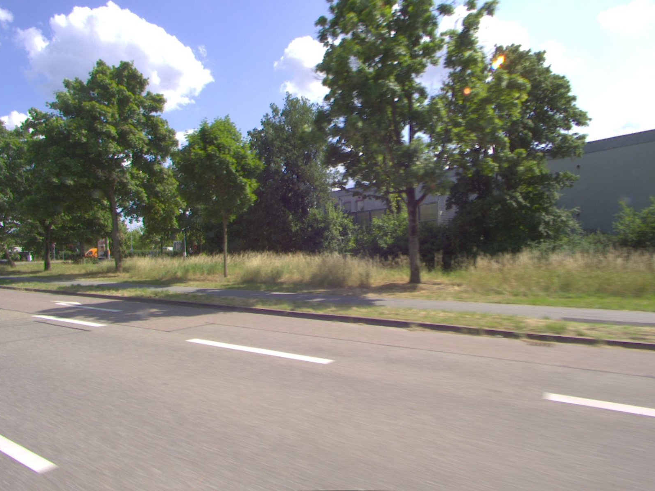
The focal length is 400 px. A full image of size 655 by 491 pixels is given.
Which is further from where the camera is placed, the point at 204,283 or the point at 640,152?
the point at 640,152

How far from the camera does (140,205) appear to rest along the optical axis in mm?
28550

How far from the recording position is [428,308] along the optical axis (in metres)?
10.6

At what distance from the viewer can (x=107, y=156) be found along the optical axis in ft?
76.6

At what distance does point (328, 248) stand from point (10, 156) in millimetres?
24110

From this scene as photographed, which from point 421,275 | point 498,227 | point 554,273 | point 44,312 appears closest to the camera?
point 44,312

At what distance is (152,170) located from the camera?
26.1 meters

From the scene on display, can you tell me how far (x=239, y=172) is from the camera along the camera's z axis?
20.4 metres

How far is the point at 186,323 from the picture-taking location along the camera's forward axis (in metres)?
9.56

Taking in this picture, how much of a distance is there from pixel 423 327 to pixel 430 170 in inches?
213

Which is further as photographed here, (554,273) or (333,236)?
(333,236)

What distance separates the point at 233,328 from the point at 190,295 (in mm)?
6662

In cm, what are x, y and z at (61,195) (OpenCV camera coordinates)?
(-1507, -271, 2358)

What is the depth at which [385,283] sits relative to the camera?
16.3m

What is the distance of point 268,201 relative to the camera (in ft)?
128

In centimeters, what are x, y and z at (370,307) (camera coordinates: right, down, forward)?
(115, 159, 1065)

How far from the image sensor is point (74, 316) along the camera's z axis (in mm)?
10985

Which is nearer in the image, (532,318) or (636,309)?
(532,318)

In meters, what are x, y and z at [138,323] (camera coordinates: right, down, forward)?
(-4.46, 1.77, 9.66)

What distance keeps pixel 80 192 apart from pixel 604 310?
27.7m

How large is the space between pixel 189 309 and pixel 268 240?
28664 millimetres

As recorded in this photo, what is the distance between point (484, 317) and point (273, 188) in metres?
32.5

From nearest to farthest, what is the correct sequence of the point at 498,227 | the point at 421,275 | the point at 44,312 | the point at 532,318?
the point at 532,318 → the point at 44,312 → the point at 421,275 → the point at 498,227
